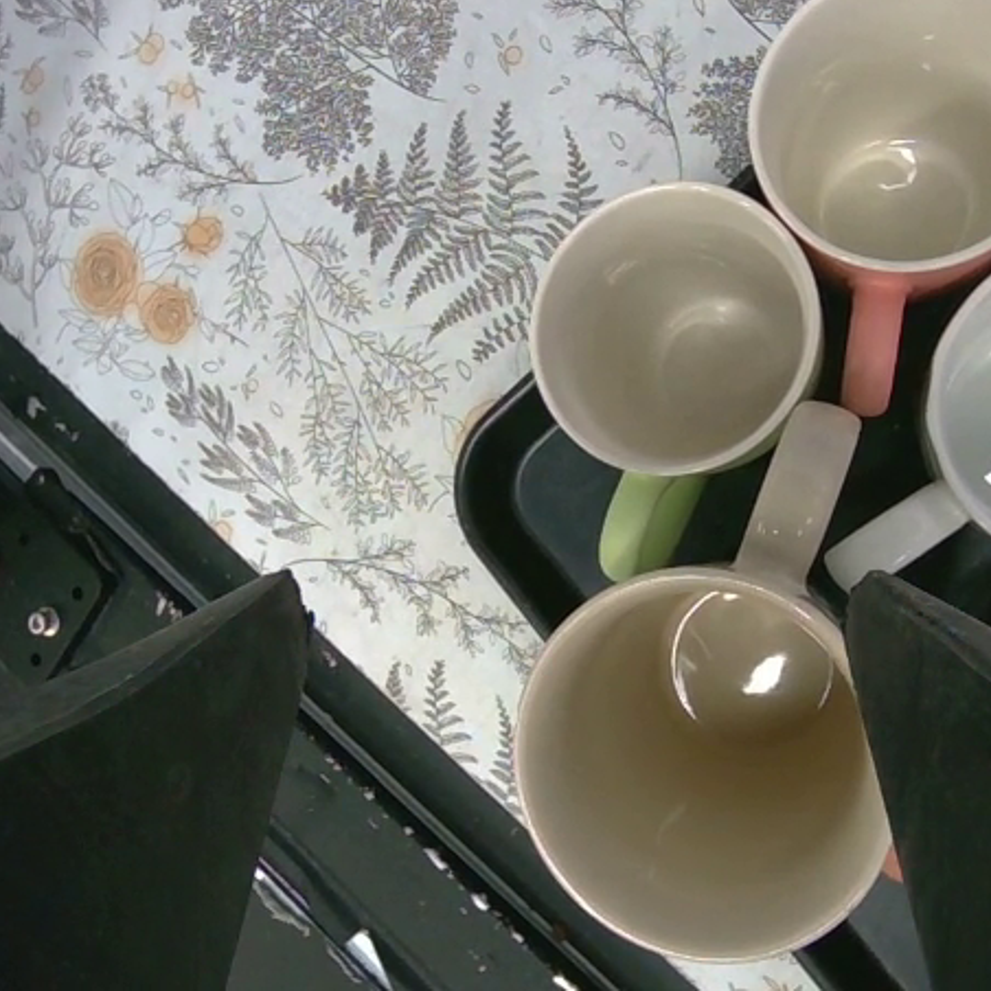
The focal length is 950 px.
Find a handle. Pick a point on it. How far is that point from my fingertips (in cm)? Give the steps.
Where the fingertips would meet: at (574, 592), depth ≈ 14.9 cm
Handle: at (921, 520), depth ≈ 26.4 cm
Forward = object depth − fingertip depth = 26.4 − 14.9 = 11.5 cm
Right of the fingertips ≈ 9.6 cm
Down from the fingertips ≈ -0.6 cm
Total distance = √(forward² + right² + down²) = √(11.5² + 9.6² + (-0.6)²) = 15.0 cm
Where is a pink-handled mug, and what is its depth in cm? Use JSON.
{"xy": [915, 93], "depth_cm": 30.2}
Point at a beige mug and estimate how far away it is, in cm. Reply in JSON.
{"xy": [689, 750], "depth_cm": 28.5}
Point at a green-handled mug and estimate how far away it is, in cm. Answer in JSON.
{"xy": [676, 310], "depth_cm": 34.6}
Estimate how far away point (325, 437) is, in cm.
40.7
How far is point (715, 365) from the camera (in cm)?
35.2
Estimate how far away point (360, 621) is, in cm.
40.2
